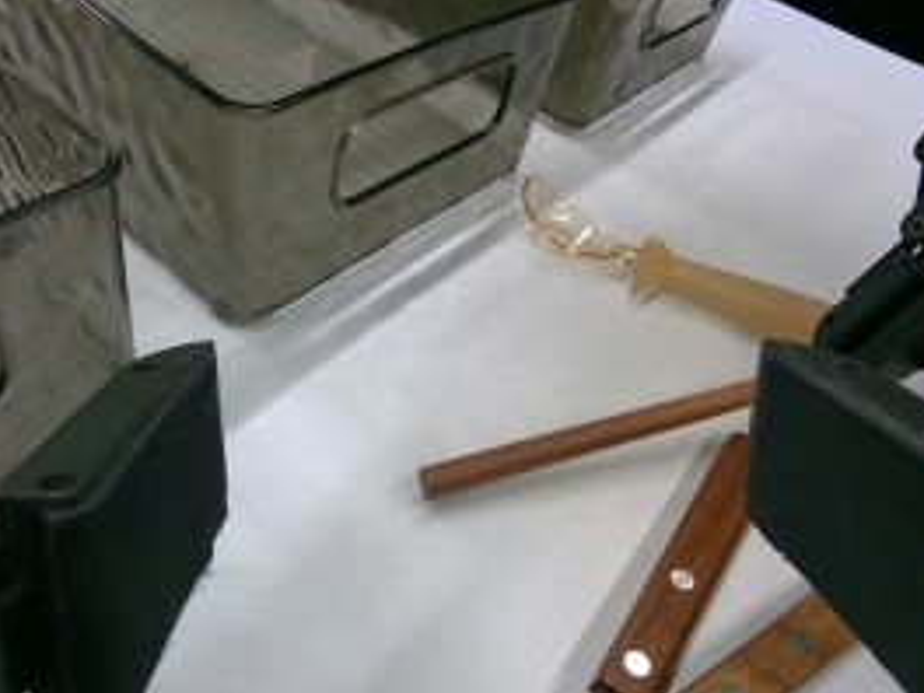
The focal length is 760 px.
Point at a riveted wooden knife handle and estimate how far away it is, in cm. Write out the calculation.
Position in the image: (642, 663)
Edge pixels: (659, 563), (712, 591)
Span in pixels = √((712 - 659)² + (591 - 563)²) = 60 px
Physical span ≈ 1.4 cm
Depth = focal length · physical span / span in pixels = 760 · 1.4 / 60 = 17.7 cm
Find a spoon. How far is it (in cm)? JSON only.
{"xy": [764, 306], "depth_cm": 26.5}
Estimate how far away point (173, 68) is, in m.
0.18
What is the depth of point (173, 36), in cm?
33.4
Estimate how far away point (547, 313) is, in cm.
26.1
